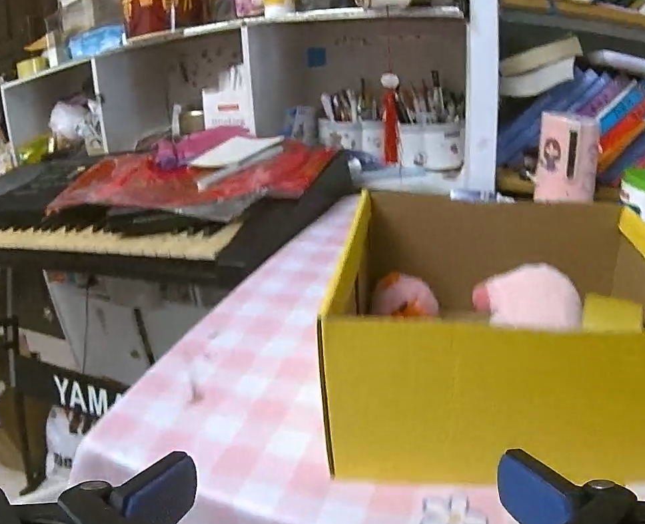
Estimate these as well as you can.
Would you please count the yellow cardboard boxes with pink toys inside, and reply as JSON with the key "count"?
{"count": 1}
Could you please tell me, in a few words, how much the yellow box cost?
Can't tell from the photo.
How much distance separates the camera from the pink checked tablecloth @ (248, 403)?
about 35.6cm
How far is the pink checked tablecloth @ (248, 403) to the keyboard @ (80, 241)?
about 47.4cm
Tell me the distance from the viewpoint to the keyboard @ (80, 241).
about 68.7cm
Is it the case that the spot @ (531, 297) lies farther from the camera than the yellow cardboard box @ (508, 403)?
yep
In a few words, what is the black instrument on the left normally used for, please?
Playing music.
